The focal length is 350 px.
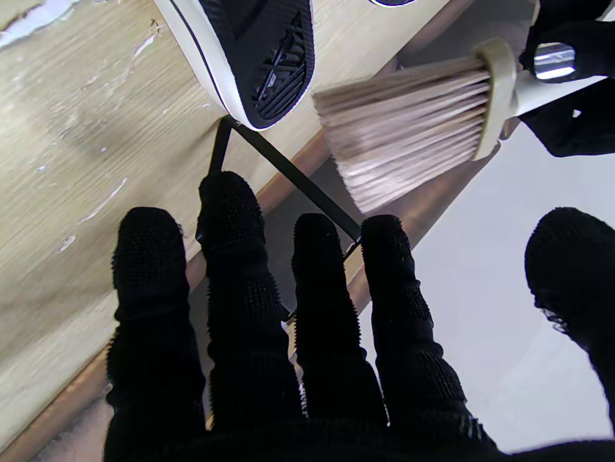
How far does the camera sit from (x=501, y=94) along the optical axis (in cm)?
14.8

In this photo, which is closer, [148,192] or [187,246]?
[148,192]

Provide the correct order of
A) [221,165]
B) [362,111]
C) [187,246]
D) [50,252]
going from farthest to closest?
[187,246] > [221,165] > [50,252] > [362,111]

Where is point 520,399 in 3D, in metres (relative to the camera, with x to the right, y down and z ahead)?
(0.286, 0.226, 0.457)

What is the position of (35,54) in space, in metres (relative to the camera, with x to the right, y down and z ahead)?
(-0.111, -0.072, 0.146)

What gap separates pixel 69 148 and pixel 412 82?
0.181 m

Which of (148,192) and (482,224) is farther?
(482,224)

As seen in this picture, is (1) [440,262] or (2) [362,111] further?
(1) [440,262]

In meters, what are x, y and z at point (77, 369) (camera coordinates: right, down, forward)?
(-0.285, 0.172, 0.446)

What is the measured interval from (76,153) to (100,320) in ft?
0.854

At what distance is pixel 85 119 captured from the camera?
18.9cm

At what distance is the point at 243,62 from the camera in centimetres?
15.7

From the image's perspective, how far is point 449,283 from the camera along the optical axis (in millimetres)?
487

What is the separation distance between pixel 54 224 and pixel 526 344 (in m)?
0.545

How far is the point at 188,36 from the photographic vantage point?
0.145m

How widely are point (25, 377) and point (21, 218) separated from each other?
23.7 cm

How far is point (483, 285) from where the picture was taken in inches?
19.10

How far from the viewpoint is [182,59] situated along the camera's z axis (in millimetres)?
211

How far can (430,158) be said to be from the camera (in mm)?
162

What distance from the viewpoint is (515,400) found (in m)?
0.457

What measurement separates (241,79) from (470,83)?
0.101m

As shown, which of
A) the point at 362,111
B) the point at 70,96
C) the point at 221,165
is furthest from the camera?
the point at 221,165

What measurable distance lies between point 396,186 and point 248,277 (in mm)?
101
